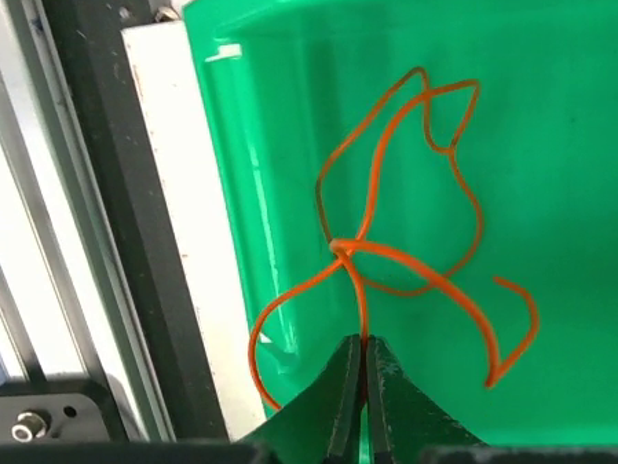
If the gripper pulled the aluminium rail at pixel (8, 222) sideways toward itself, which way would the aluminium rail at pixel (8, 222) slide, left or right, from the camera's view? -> right
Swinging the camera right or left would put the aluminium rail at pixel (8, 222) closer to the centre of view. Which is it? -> left
